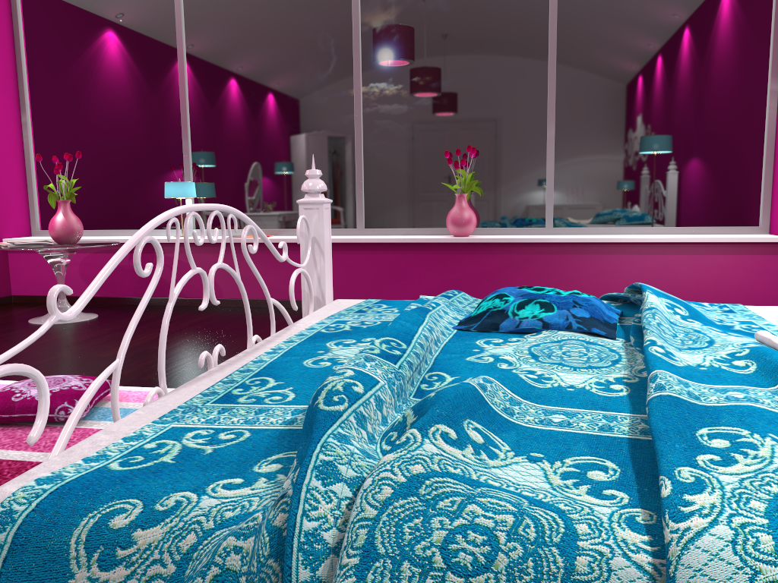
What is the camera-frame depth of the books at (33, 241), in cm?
433.7
